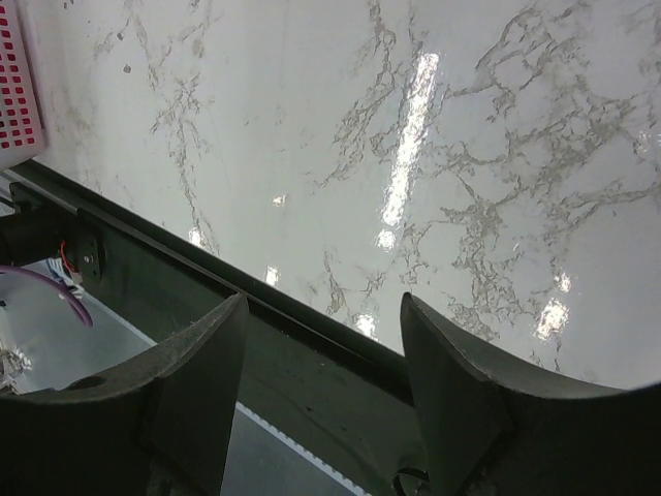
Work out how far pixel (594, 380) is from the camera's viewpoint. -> Depth: 22.1 cm.
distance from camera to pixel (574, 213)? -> Estimated at 20.0 cm.
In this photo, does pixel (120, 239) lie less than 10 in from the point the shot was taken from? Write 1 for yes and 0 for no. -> 0
